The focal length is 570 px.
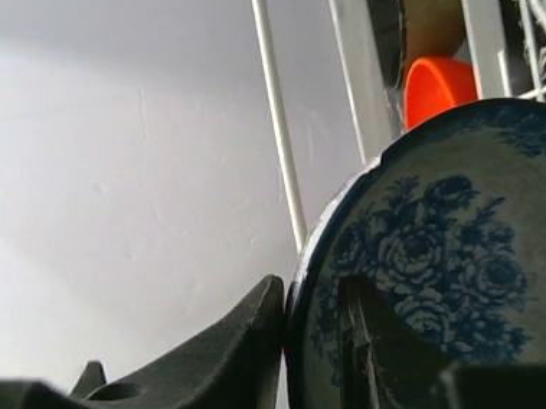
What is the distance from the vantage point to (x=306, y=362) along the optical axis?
147 mm

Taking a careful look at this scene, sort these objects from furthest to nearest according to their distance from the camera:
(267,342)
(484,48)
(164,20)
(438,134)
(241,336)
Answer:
1. (164,20)
2. (484,48)
3. (438,134)
4. (267,342)
5. (241,336)

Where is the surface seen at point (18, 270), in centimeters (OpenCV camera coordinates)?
(-39.0, 10.2, 92.2)

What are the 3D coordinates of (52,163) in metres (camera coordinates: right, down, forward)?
(-0.332, -0.062, 0.910)

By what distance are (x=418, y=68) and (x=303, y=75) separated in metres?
0.594

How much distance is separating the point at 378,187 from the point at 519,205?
4.8 centimetres

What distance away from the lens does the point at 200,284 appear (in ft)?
3.017

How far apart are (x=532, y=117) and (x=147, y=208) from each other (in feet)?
2.633

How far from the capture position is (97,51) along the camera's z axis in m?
0.897

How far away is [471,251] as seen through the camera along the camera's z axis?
6.63 inches

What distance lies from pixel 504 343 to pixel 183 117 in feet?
2.567

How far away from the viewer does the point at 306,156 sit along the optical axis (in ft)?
2.962

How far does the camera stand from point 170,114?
2.960ft

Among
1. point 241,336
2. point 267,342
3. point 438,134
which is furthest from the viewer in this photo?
point 438,134

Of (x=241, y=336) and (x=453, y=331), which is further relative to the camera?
(x=453, y=331)

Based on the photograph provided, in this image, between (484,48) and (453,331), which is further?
(484,48)

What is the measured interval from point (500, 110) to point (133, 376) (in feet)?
0.399

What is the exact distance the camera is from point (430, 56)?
29.8 cm

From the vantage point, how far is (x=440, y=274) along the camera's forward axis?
16.7 centimetres

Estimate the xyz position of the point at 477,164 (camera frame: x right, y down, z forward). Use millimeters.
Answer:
(60, -12, 162)

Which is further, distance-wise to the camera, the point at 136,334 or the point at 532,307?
the point at 136,334

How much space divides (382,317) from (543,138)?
91 millimetres

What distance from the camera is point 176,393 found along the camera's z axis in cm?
7.3
